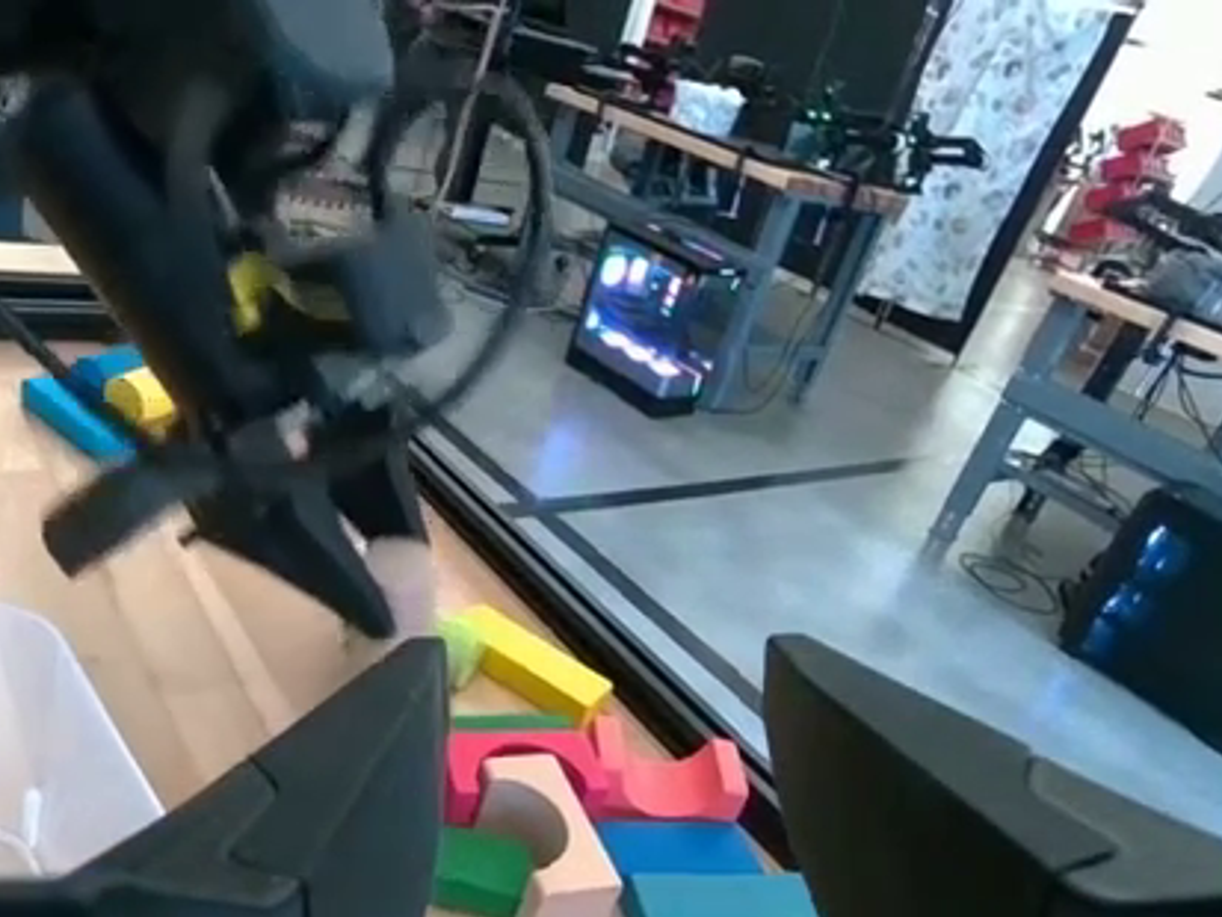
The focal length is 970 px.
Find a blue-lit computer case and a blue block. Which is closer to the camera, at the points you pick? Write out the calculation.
Blue-lit computer case: at (664, 282), depth ~ 362.6 cm
Blue block: at (696, 915), depth ~ 33.6 cm
Depths: 33.6 < 362.6
Answer: blue block
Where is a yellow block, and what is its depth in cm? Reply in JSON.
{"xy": [566, 690], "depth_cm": 42.7}
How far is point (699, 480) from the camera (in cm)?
310.1
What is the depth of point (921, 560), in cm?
297.3
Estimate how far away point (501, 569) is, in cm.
52.4
